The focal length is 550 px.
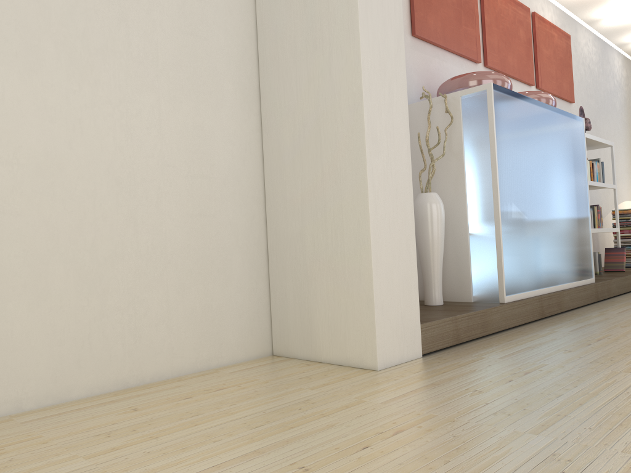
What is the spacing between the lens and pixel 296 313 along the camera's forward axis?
2.81 m

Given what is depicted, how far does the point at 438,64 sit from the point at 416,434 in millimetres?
3393

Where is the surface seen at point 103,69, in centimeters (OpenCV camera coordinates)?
(-92, -72, 237)

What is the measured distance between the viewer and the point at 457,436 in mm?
1561

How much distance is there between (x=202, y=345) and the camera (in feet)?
8.68

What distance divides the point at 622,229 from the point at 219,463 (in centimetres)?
638

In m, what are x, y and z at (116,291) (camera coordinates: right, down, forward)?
(-0.86, 0.24, 2.36)

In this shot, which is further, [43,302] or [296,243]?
[296,243]

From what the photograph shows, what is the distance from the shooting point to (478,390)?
2044mm

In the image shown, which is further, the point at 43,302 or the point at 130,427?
the point at 43,302

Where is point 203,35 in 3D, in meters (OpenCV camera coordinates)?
(-0.57, -1.01, 2.75)

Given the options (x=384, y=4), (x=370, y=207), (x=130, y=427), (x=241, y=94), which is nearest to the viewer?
(x=130, y=427)

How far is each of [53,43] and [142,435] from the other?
1.59 meters

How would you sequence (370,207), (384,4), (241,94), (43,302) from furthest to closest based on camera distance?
(241,94), (384,4), (370,207), (43,302)

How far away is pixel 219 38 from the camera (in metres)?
2.82

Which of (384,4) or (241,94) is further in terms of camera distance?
(241,94)

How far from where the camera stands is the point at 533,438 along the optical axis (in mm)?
1520

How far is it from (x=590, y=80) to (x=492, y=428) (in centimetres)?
654

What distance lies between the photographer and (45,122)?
219 centimetres

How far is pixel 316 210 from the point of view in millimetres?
2698

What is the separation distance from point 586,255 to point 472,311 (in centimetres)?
196

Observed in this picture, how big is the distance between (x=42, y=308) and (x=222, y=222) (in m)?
0.94

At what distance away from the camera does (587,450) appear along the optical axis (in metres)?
1.41
